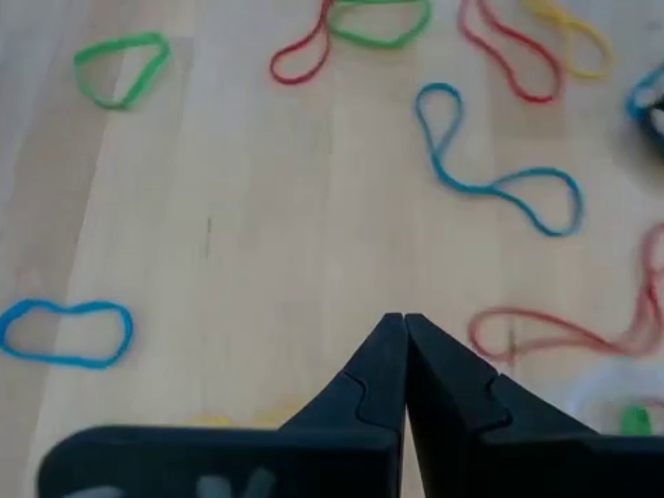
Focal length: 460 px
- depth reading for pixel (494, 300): 23.6 cm
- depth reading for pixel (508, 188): 25.7 cm
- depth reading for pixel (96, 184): 27.0 cm
